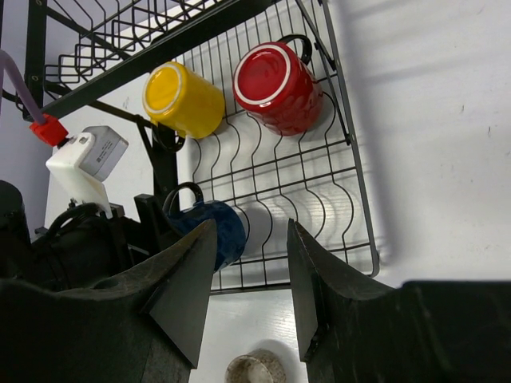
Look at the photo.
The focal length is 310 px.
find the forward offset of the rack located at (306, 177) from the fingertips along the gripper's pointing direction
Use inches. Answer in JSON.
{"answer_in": 7.8}
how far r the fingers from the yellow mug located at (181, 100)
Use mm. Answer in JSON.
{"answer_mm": 306}
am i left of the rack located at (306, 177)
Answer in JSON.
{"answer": true}
